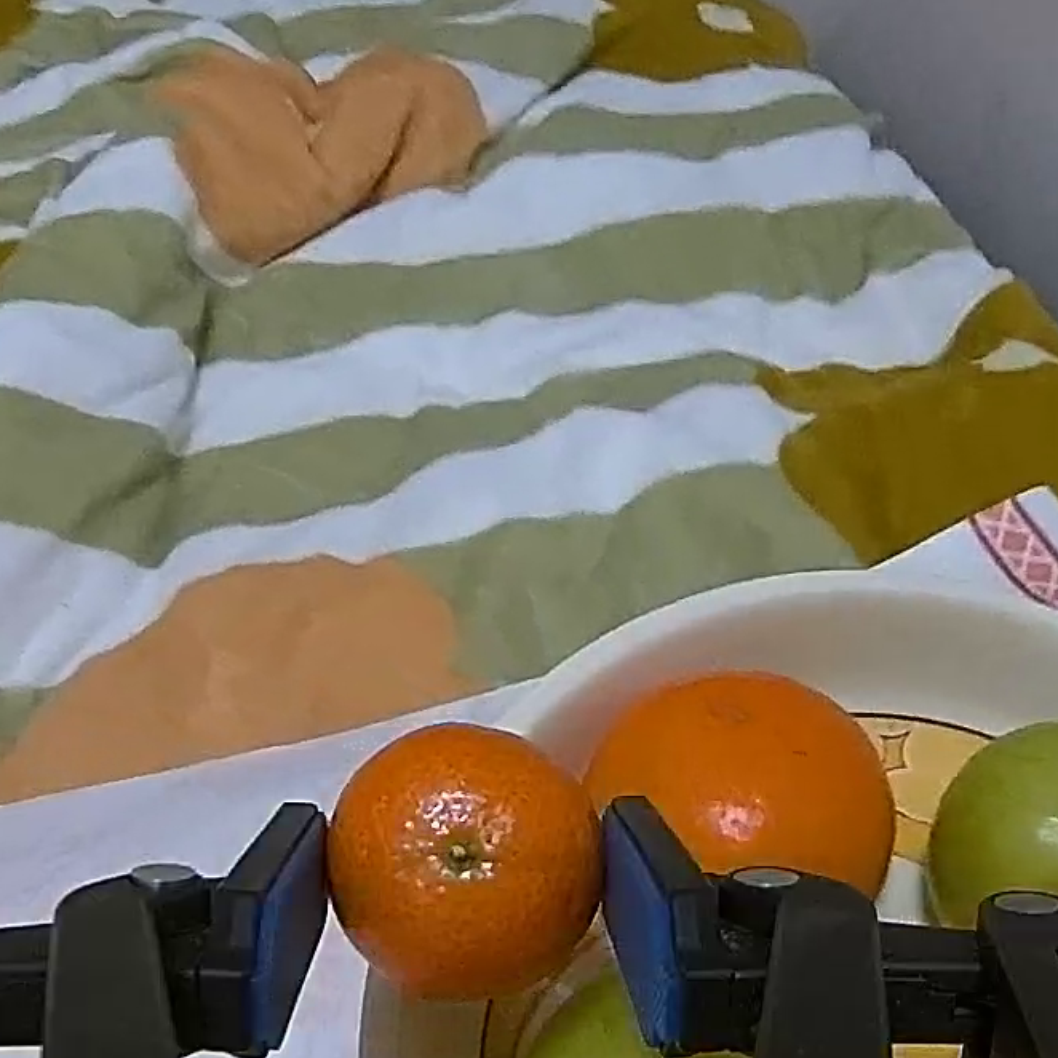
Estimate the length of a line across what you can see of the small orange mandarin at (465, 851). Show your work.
True span ≈ 3.4 cm
Edge pixels: (465, 724), (465, 1002)
Span in pixels = 1002 - 724 = 278 px
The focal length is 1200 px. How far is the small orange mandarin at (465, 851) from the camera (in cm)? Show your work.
Distance = focal length * true span / span in pixels = 1200 * 3.4 / 278 = 14.7 cm
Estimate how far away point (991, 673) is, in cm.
24.1
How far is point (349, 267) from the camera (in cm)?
68.0
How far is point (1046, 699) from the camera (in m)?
0.24
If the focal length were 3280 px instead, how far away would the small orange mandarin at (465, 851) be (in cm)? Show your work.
Distance = focal length * true span / span in pixels = 3280 * 3.4 / 278 = 40.1 cm
